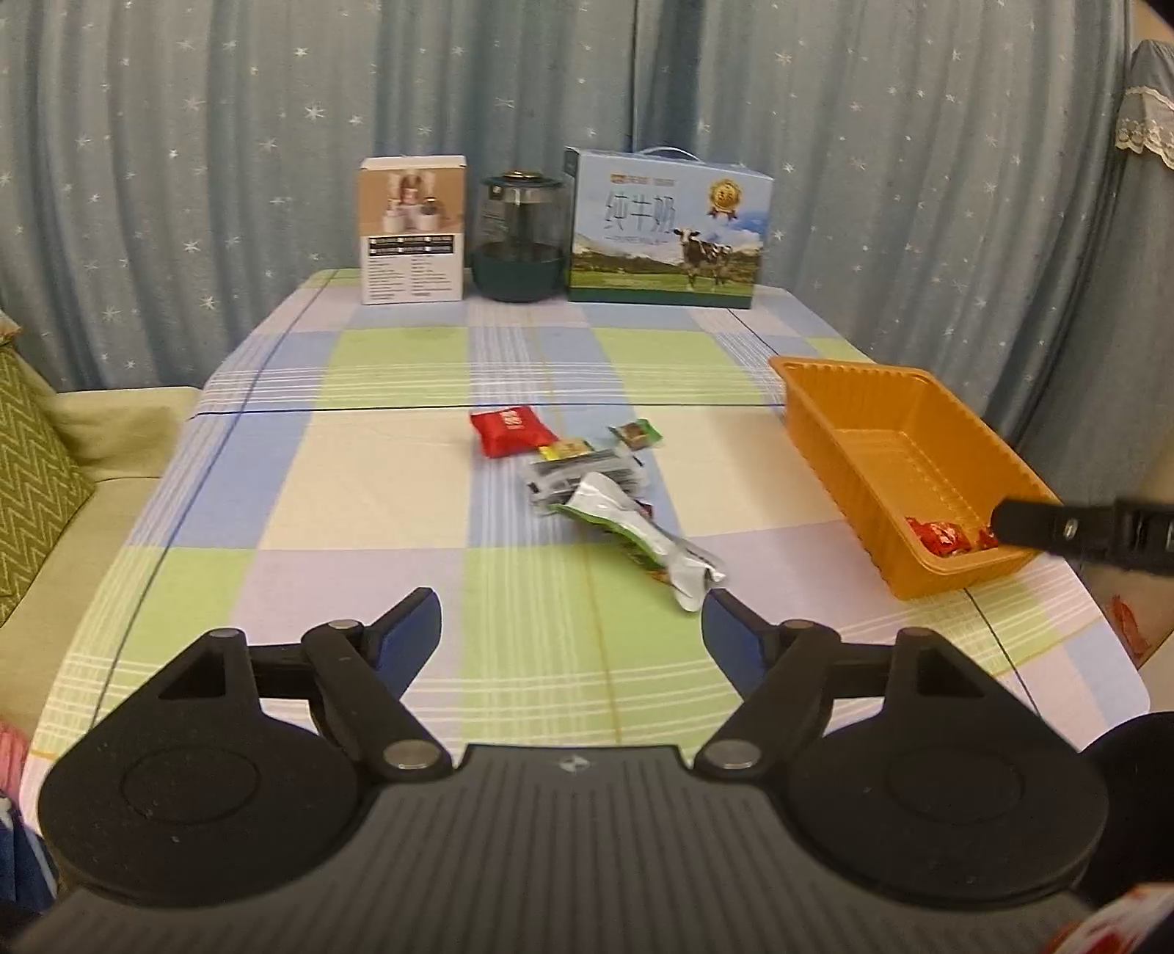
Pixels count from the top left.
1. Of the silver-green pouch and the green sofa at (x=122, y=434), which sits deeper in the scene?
The green sofa.
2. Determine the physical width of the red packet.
3.9 cm.
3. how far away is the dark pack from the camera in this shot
38.8 cm.
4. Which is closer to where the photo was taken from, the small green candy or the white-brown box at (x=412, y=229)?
The small green candy.
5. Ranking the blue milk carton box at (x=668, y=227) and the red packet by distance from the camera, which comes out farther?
The blue milk carton box.
